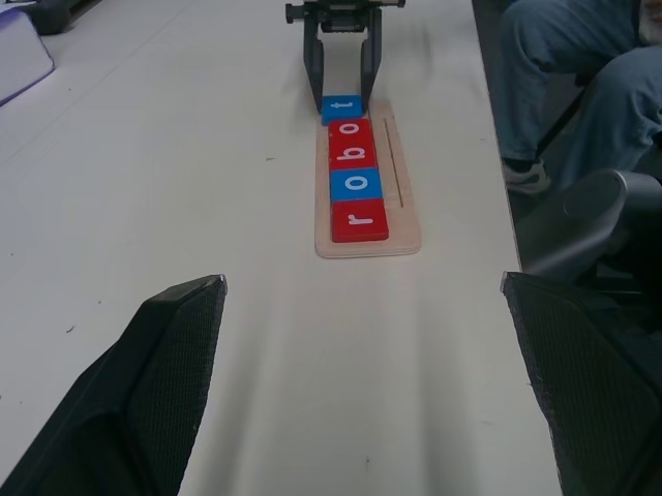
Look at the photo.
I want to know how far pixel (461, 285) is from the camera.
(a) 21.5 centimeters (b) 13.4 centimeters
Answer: (a) 21.5 centimeters
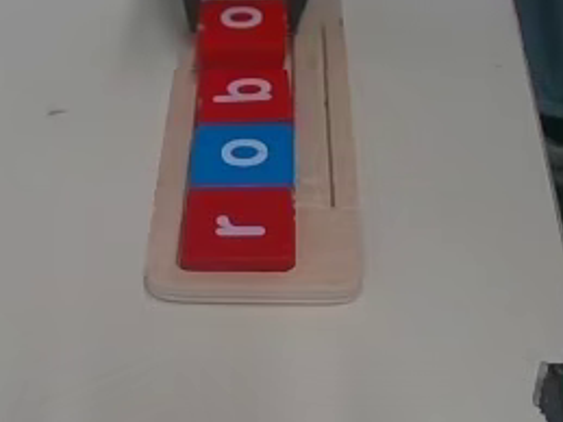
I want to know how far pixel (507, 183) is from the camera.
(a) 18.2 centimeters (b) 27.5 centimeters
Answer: (b) 27.5 centimeters
